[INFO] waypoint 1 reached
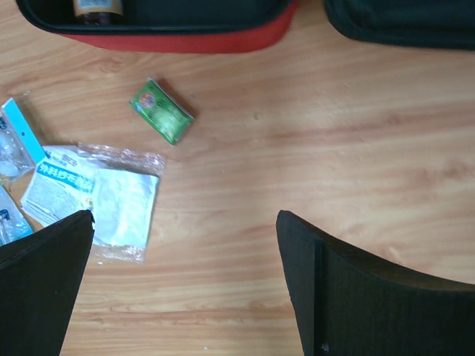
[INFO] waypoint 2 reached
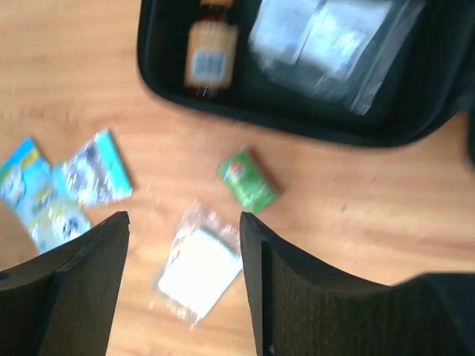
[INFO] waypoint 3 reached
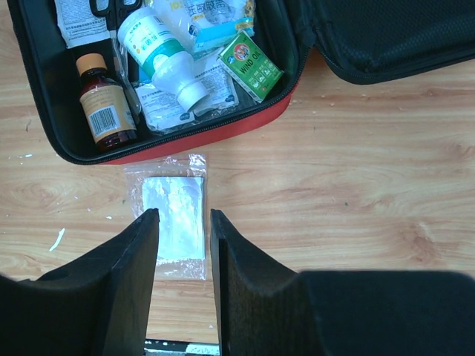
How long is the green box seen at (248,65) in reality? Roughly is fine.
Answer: Roughly 0.06 m
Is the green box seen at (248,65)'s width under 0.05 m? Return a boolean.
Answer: True
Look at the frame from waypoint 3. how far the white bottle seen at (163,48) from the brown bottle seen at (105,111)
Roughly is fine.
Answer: Roughly 0.08 m
